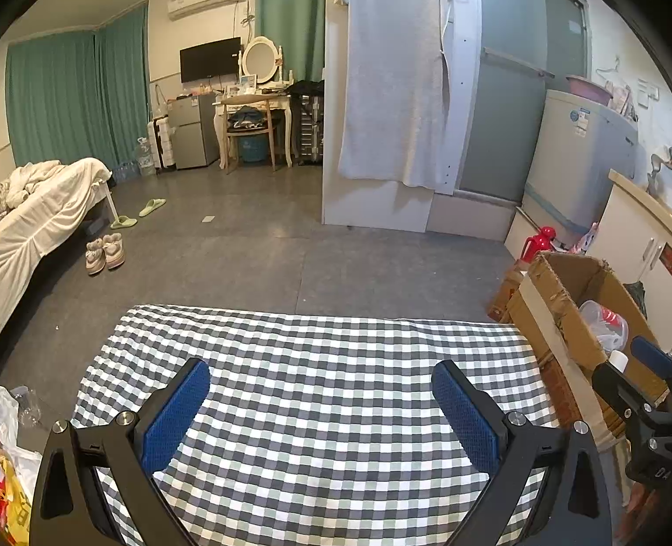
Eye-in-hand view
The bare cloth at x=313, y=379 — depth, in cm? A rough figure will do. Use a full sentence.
Relative to the camera, the bare cloth at x=313, y=379 sits at a depth of 26 centimetres.
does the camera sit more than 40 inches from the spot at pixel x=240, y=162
yes
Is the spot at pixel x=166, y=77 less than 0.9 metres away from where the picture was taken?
no
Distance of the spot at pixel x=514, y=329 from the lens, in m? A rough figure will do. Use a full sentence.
Looking through the camera, the spot at pixel x=514, y=329 is about 0.32 metres away.
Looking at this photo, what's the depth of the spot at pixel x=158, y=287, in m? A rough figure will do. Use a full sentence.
The range from the camera to the spot at pixel x=158, y=287 is 1.08 metres.
